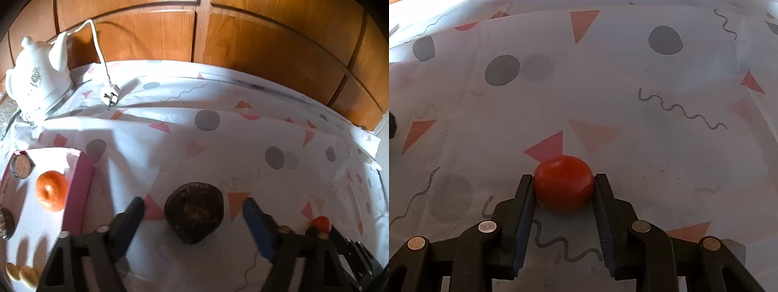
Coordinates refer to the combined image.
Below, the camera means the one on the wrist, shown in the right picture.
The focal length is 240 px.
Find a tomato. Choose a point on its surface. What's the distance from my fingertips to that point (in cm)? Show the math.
Where the fingertips would meet: pixel (565, 183), depth ≈ 12.9 cm
Tomato: pixel (564, 183), depth ≈ 10.6 cm
Ahead = object depth - fingertip depth = 10.6 - 12.9 = -2.3 cm
Right of the fingertips ≈ -0.1 cm
Down from the fingertips ≈ -0.6 cm
Straight-line distance = √(ahead² + right² + down²) = √((-2.3)² + (-0.1)² + (-0.6)²) = 2.4 cm
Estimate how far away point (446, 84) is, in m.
0.187
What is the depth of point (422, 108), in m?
0.173
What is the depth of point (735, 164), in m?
0.116
